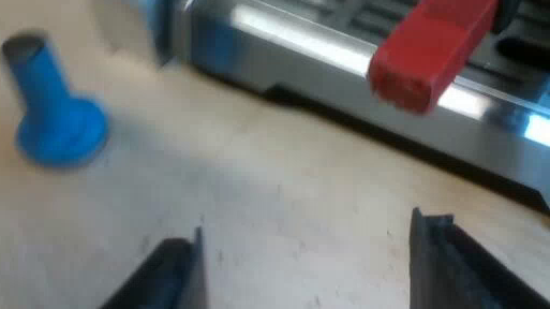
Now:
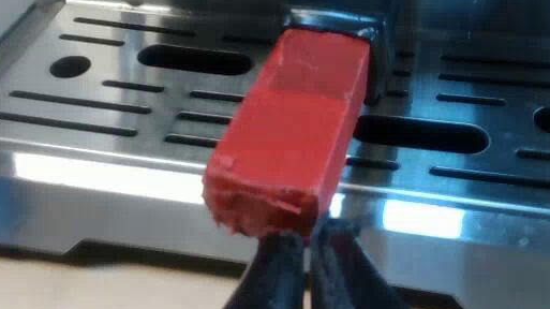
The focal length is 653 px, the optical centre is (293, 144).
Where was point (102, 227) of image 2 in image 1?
[293, 76]
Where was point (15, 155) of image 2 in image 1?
[246, 8]
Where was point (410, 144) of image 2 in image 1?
[548, 69]
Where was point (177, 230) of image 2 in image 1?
[344, 90]
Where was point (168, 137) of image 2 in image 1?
[354, 20]
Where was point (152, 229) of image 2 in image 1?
[327, 85]
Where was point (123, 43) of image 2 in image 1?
out of view
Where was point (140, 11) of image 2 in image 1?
out of view
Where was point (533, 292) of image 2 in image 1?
out of view
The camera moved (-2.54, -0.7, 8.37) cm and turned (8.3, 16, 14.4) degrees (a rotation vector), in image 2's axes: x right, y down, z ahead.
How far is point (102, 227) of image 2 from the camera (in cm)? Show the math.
Same point in image 1: (293, 76)
Lens distortion: small
Without the rotation = (293, 76) rotated by (-8.3, -16, -14.4) degrees = (102, 195)
Disparity in y = 195 - 227 = -32 px
Pixels from centre = 195 - 144 = 51 px
Depth = (focal length * move down - pixels from centre * move ahead) / disparity = (653 * (-0.7) - 51 * 8.37) / (-32) = (-457.1 - 426.87) / (-32) = -883.97 / (-32) = 27.6 cm
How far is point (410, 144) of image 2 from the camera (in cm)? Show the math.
Same point in image 1: (548, 69)
Lens distortion: small
Without the rotation = (548, 69) rotated by (-8.3, -16, -14.4) degrees = (341, 131)
Disparity in x = 341 - 410 = -69 px
Pixels from centre = 341 - 293 = 48 px
Depth = (focal length * move right - pixels from centre * move ahead) / disparity = (653 * (-2.54) - 48 * 8.37) / (-69) = (-1658.62 - 401.76) / (-69) = -2060.38 / (-69) = 29.9 cm
